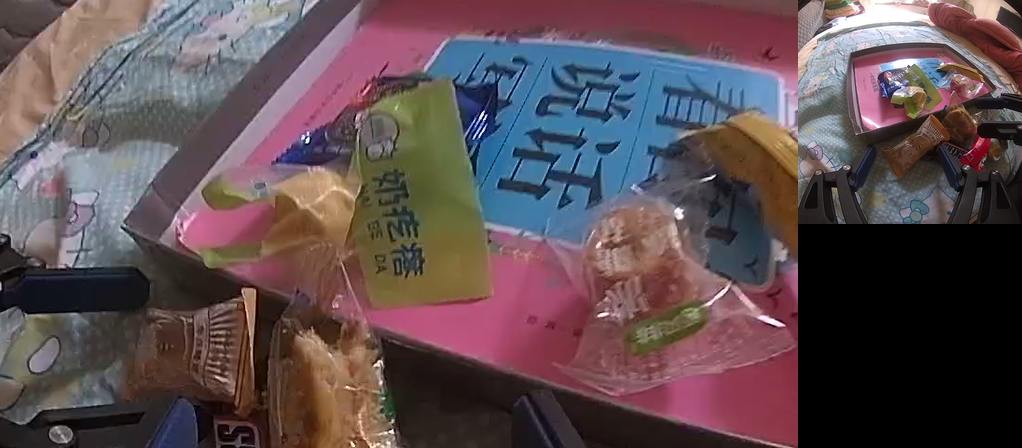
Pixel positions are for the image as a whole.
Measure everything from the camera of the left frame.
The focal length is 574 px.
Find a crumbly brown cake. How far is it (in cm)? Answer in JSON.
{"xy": [333, 419], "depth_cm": 13.2}
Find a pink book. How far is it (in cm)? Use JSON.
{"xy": [785, 391], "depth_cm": 12.1}
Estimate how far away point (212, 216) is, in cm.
24.2
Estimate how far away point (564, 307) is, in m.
0.166
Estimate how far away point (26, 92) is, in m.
0.456
